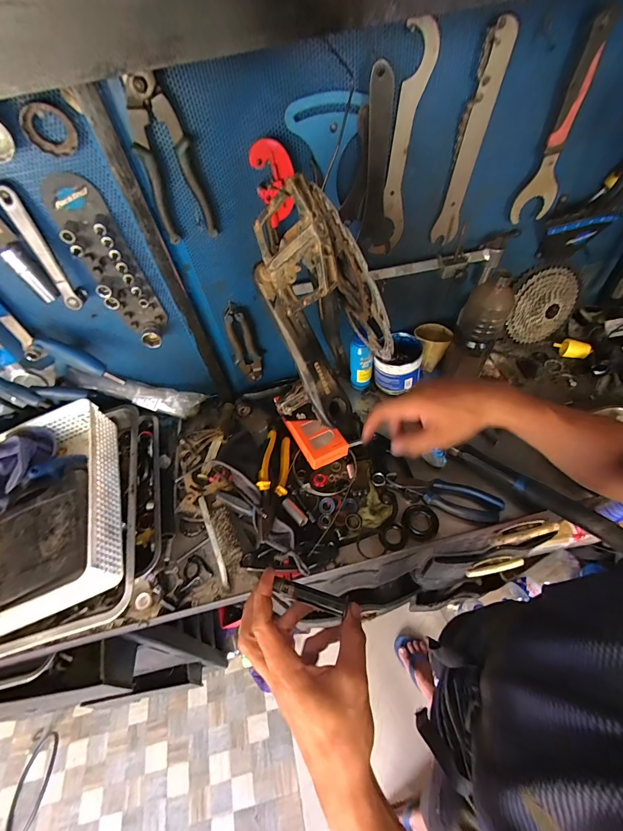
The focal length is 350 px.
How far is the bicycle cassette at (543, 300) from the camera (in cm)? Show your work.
Edge pixels: (543, 267), (543, 341)
True size across the view ≈ 16.2 cm
Size in the image = 341 - 267 = 74 px
Depth = focal length · true size / size in the image = 350 · 16.2 / 74 = 76.6 cm
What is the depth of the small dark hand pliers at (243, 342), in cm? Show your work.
Edge pixels: (232, 302), (254, 382)
True size across the view ≈ 16.7 cm
Size in the image = √((254 - 232)² + (382 - 302)²) = 83 px
Depth = focal length · true size / size in the image = 350 · 16.7 / 83 = 70.4 cm
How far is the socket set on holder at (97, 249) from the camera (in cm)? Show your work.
Edge pixels: (58, 172), (153, 348)
True size across the view ≈ 30.6 cm
Size in the image = √((153 - 58)² + (348 - 172)²) = 200 px
Depth = focal length · true size / size in the image = 350 · 30.6 / 200 = 53.5 cm
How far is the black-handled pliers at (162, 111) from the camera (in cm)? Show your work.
Edge pixels: (147, 71), (212, 237)
True size across the view ≈ 23.0 cm
Size in the image = √((212 - 147)² + (237 - 71)²) = 178 px
Depth = focal length · true size / size in the image = 350 · 23.0 / 178 = 45.2 cm
